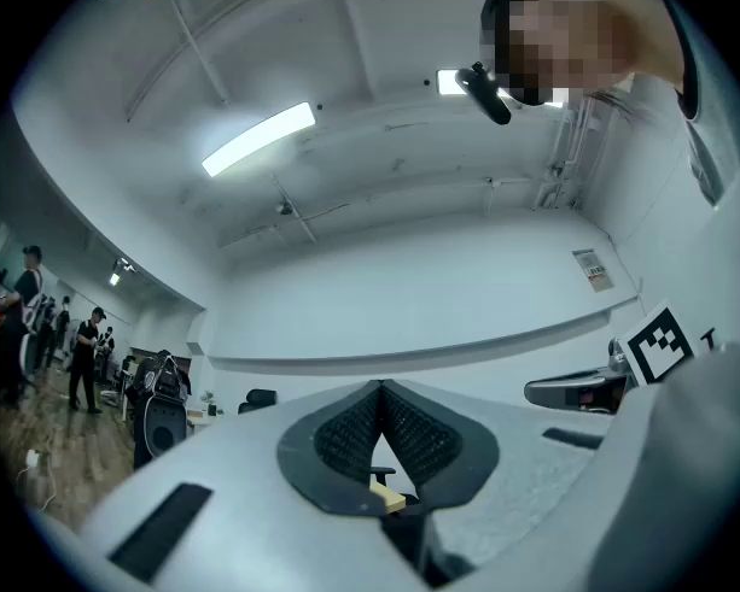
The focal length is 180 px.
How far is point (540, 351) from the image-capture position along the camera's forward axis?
123.4cm

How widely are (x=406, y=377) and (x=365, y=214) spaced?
1884 mm

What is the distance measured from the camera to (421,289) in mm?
1701

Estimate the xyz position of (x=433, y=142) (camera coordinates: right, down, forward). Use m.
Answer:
(0.688, -1.678, 1.563)

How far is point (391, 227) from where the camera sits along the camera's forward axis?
2225mm

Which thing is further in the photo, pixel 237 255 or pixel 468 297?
pixel 237 255

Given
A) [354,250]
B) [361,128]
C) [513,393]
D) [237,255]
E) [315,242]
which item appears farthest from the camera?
[237,255]

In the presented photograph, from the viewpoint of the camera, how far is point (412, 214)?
6.992 ft

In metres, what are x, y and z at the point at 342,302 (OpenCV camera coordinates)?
(-0.286, 0.063, 1.868)

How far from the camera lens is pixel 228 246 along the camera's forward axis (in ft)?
8.202

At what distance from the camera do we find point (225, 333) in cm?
212.0

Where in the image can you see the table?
(386, 499)

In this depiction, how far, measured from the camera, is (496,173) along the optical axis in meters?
1.620

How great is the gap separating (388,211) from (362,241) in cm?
49.0

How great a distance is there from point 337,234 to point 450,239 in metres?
1.467

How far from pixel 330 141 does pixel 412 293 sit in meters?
1.833

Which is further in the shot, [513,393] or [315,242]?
[315,242]

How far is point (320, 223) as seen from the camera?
7.347 ft
